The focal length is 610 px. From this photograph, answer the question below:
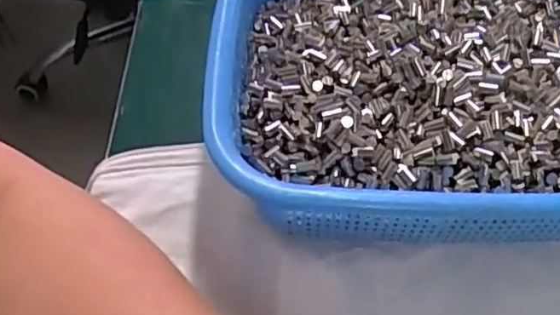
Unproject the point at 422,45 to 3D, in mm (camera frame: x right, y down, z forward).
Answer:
(83, -66, 350)

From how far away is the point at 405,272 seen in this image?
1.059 feet

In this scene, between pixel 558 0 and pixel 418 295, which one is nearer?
pixel 418 295

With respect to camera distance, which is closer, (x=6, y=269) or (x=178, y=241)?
(x=6, y=269)

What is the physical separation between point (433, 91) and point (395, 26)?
2.23 inches

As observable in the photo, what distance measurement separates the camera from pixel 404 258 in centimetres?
32.7

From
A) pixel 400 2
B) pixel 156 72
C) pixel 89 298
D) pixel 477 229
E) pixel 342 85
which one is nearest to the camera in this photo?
pixel 89 298

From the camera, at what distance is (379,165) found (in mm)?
312

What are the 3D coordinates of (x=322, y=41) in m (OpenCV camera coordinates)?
(0.025, -0.068, 0.355)

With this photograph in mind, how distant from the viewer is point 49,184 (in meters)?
0.289

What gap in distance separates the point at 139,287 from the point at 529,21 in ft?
0.890

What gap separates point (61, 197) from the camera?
11.01 inches

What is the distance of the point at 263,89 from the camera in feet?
1.117

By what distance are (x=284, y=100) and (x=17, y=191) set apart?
135 mm

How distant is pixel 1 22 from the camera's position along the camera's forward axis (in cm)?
114.0

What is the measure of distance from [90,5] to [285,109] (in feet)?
2.958

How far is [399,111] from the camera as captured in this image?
0.327m

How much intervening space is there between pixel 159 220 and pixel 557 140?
0.218 metres

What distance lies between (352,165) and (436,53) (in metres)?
0.090

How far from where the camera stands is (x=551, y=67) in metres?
0.337

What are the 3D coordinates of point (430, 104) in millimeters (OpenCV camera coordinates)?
(82, -29, 325)

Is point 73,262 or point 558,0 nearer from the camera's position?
point 73,262

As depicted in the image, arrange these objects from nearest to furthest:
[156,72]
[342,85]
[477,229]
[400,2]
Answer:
[477,229] < [342,85] < [400,2] < [156,72]
